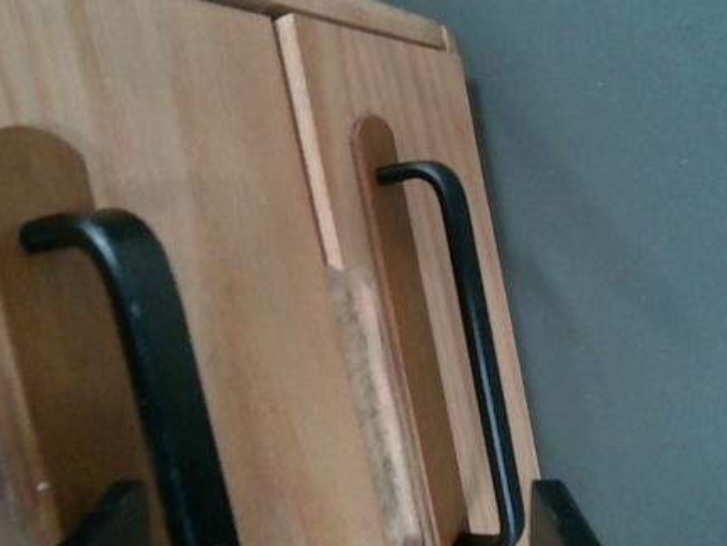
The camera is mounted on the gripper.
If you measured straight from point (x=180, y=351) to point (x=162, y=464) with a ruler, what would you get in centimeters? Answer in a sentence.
They're about 2.2 cm apart.

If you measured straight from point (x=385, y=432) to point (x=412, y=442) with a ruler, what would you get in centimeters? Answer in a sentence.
They're about 1.7 cm apart.

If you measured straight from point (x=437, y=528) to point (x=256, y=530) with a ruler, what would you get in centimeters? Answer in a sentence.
They're about 10.9 cm apart.

